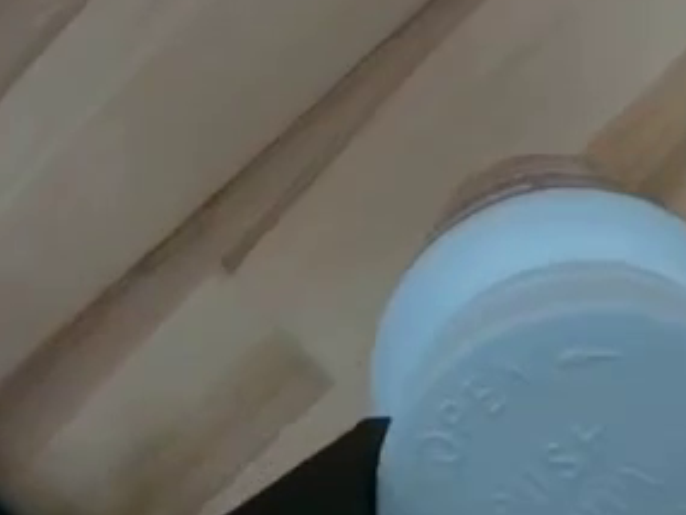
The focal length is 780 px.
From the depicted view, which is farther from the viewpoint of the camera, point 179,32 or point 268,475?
point 268,475

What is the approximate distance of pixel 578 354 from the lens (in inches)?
3.09

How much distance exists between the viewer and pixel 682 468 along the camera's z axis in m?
0.077

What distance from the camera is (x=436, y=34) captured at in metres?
0.199

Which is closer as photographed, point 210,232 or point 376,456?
point 376,456

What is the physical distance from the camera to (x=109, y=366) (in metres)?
0.237

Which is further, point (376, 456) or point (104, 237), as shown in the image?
point (104, 237)

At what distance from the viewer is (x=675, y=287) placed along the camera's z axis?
0.081 meters

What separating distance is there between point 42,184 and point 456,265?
155mm

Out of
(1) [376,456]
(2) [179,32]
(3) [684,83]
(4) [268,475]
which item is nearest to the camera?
(1) [376,456]

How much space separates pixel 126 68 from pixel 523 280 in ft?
0.520

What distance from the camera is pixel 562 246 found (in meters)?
0.099

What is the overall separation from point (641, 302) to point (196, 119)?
15.9cm

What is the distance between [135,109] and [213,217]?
3.3 cm

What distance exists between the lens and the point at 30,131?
22.6cm

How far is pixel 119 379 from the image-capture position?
23.7cm

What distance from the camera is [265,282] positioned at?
22.2cm

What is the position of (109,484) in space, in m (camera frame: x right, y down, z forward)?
(-0.067, 0.068, 0.245)

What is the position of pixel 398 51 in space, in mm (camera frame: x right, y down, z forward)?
(15, -51, 202)

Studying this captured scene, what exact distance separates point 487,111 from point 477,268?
0.108 meters

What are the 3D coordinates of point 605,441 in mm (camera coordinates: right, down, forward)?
(28, 20, 79)

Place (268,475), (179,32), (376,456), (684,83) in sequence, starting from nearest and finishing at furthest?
(376,456) → (684,83) → (179,32) → (268,475)

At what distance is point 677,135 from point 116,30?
144 millimetres
